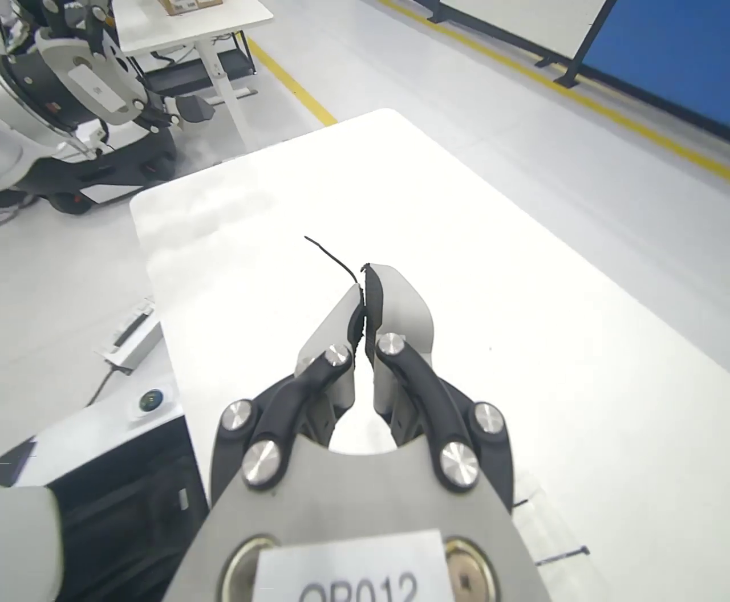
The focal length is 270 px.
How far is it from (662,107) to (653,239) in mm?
940

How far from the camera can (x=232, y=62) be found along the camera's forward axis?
180.3 centimetres

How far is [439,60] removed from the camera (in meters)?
1.894

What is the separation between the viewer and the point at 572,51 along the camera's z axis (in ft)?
5.349

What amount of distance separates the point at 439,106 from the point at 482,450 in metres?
2.057

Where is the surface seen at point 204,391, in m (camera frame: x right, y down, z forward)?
(-0.200, 0.126, 0.311)

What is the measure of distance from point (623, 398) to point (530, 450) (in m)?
0.135

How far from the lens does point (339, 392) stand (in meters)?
0.084

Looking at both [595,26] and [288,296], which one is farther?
[595,26]

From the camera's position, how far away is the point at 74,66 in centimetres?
23.3

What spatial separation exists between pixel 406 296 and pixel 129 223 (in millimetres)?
1792

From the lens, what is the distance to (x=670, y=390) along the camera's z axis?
309 mm

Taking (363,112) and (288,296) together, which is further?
(363,112)

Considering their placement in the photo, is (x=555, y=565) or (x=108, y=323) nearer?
(x=555, y=565)

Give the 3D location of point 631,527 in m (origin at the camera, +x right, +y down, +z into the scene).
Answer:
(0.262, 0.239, 0.253)

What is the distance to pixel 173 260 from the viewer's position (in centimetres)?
40.1

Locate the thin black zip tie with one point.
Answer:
(334, 259)

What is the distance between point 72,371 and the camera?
0.999 m
